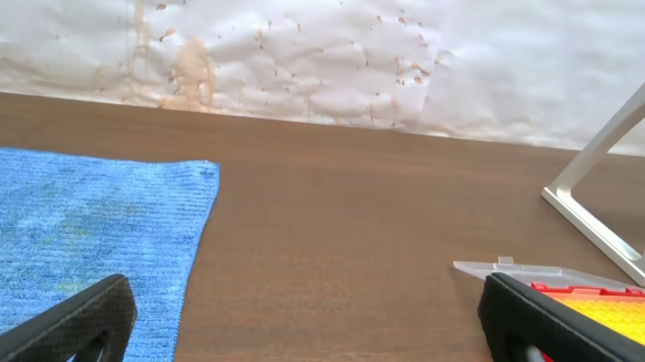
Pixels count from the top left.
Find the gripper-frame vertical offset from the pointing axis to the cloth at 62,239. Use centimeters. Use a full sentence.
The up/down move of the end effector in its own frame that lines it up with the cloth at 62,239 is 12.8 cm down.
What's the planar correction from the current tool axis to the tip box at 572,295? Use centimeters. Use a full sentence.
The alignment correction needed for the tip box at 572,295 in the gripper frame is 19.8 cm right and 13.5 cm down.
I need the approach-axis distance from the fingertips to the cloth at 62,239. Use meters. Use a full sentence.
Depth-wise, along the approach, the cloth at 62,239 lies in front of the fingers by 0.169 m.
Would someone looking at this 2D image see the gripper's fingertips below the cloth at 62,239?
Yes.
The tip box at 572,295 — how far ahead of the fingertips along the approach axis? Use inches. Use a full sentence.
The gripper's remaining advance to be level with the tip box at 572,295 is 5.5 in.
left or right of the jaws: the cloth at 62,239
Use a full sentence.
Relative to the end effector, the cloth at 62,239 falls on the left.
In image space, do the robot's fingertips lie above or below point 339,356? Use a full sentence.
In the picture, the robot's fingertips are above point 339,356.
